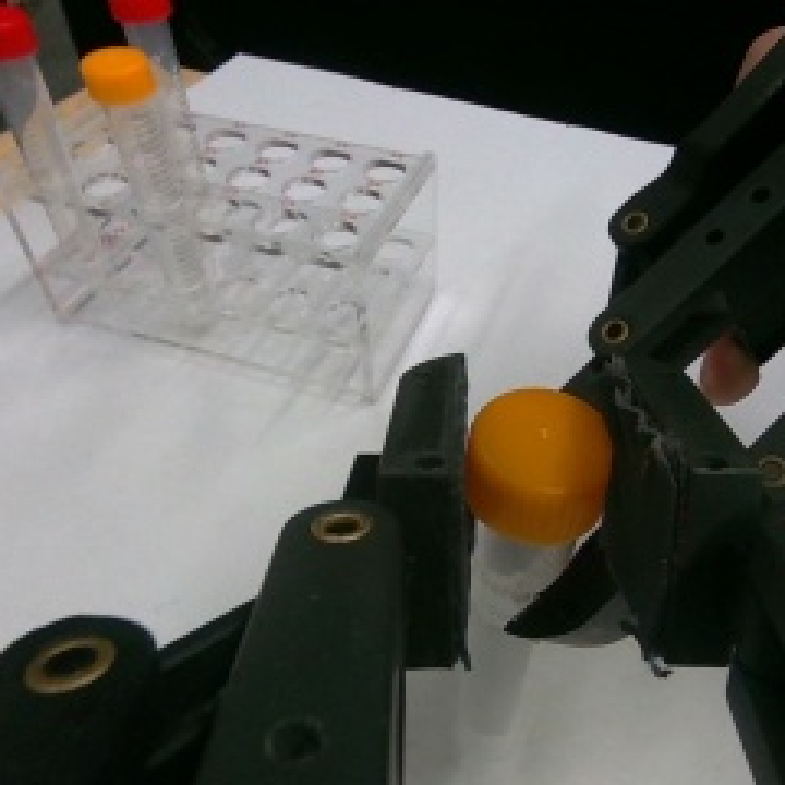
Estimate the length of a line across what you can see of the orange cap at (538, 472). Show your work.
Physical size ≈ 1.9 cm
Opposite edges: (538, 390), (538, 544)
Apparent size = 544 - 390 = 154 px
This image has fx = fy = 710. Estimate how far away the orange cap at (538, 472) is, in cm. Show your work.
Depth = focal length * physical size / apparent size = 710 * 1.9 / 154 = 8.8 cm
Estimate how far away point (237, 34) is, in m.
1.337
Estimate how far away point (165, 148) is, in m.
0.257
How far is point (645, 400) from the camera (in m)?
0.085
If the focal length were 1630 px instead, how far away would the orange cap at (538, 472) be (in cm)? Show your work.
Depth = focal length * physical size / apparent size = 1630 * 1.9 / 154 = 20.1 cm
